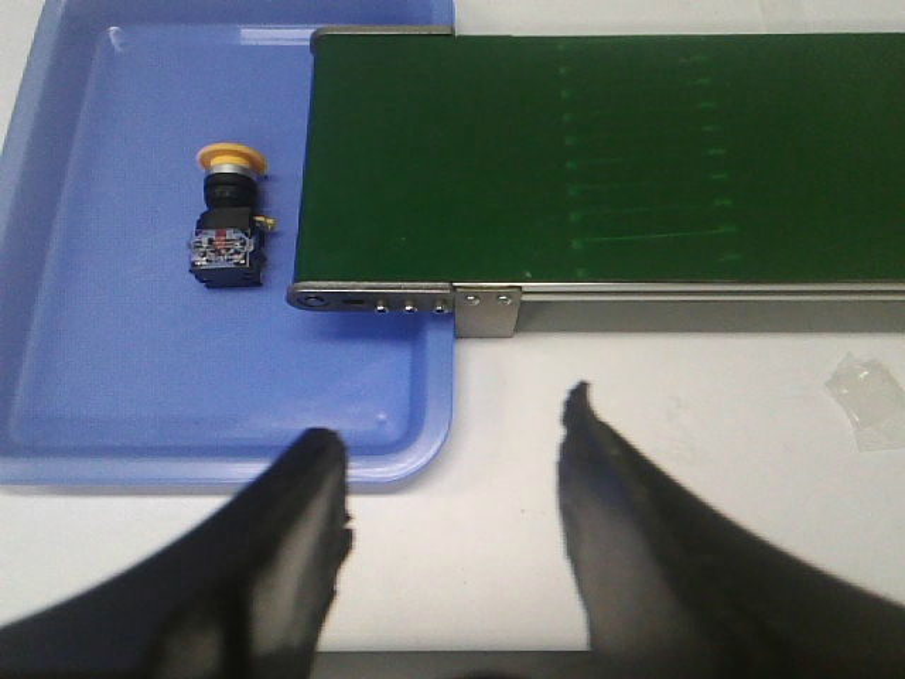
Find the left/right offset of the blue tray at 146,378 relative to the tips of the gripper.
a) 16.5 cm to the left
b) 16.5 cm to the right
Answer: a) 16.5 cm to the left
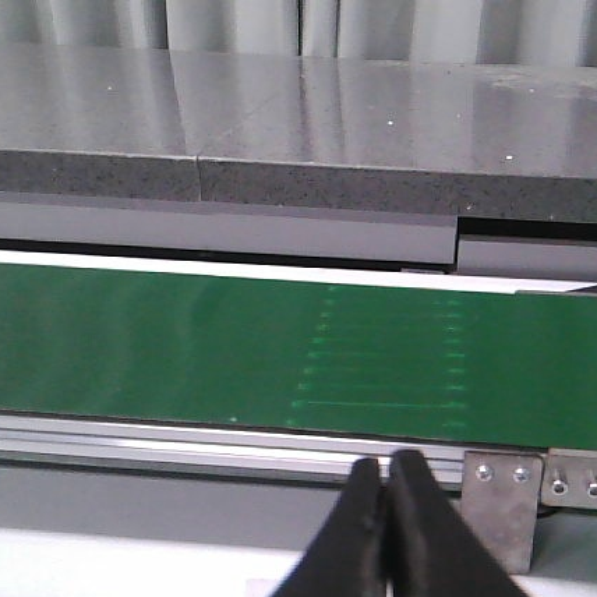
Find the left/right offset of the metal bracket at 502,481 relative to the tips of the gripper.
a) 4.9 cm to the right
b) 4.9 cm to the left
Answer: a) 4.9 cm to the right
